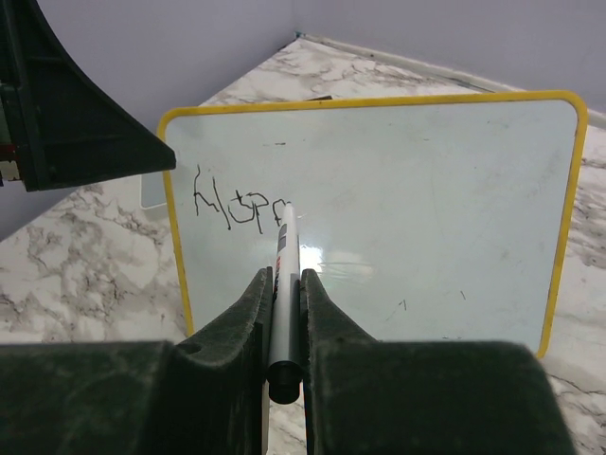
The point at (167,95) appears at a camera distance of 0.61 m.
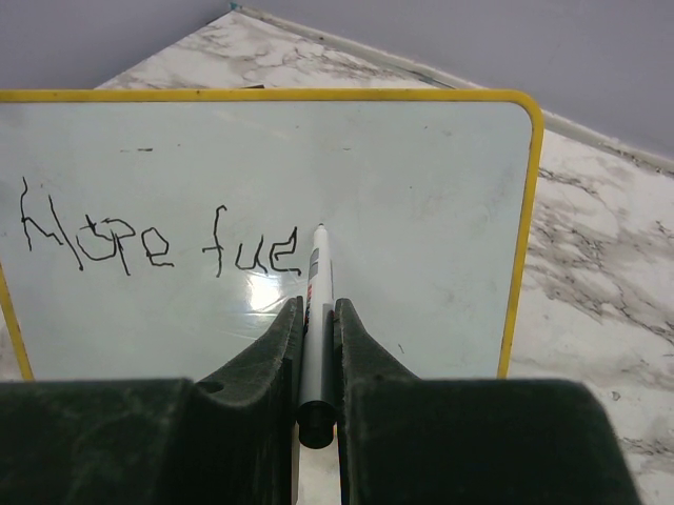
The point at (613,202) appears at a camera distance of 0.42 m.
